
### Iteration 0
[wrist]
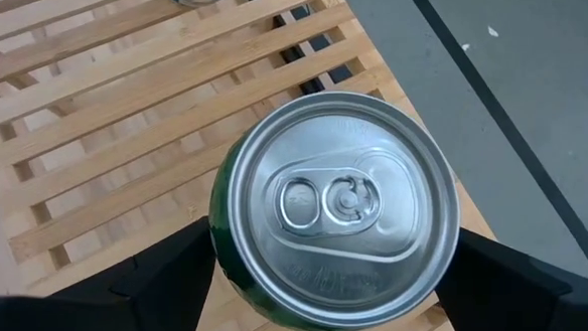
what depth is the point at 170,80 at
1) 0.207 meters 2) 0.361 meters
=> 1)
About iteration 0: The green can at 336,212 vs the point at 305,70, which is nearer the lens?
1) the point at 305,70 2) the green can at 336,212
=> 2)
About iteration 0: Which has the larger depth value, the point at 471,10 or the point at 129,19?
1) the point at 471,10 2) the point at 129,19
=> 1)

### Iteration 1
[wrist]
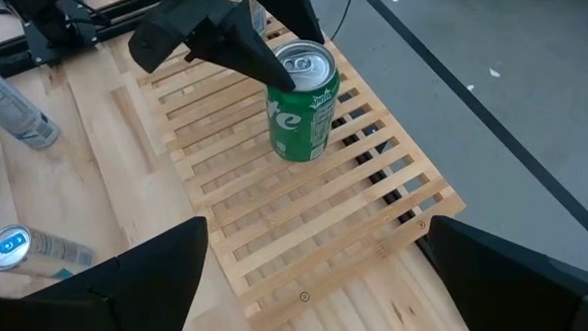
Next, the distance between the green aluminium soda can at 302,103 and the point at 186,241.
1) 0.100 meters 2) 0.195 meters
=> 2)
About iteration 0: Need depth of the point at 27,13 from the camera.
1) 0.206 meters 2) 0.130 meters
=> 1)
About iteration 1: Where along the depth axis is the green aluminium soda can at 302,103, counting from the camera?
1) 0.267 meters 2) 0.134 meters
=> 1)

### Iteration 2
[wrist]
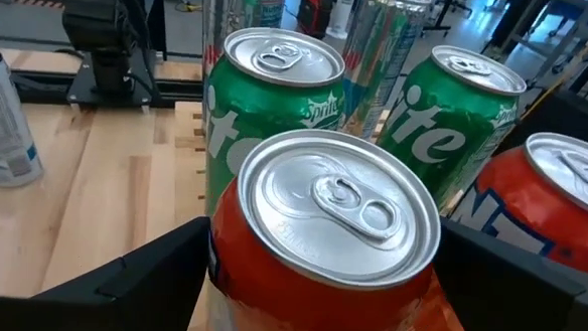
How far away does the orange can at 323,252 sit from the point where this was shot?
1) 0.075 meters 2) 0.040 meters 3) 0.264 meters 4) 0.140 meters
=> 1)
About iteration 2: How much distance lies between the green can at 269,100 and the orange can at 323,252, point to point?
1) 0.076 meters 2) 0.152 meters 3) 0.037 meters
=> 1)
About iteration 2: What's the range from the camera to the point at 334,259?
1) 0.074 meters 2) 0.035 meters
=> 1)
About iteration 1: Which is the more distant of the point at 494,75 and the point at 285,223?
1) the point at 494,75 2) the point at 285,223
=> 1)
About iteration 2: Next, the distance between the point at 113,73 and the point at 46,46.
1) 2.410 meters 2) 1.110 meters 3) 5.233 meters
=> 1)
